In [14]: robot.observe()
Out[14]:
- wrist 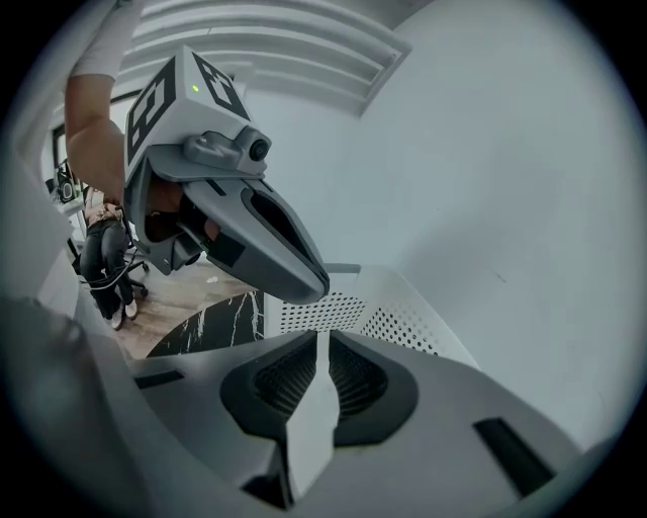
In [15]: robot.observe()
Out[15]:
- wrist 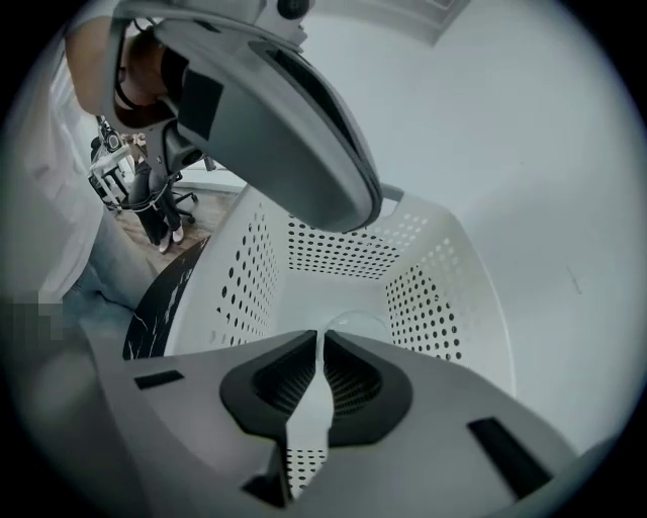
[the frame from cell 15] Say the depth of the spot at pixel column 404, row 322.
The camera is 237 mm from the spot at pixel column 404, row 322.

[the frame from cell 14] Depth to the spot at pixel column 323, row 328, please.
I'd estimate 340 mm.

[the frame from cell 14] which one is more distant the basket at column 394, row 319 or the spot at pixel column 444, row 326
The basket at column 394, row 319, it's more distant.

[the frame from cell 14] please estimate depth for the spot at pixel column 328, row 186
Roughly 1272 mm from the viewpoint.

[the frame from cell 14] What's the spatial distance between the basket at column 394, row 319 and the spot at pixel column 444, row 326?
About 106 mm, straight-line.

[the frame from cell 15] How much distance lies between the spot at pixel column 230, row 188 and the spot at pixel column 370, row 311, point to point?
1797 mm or so.

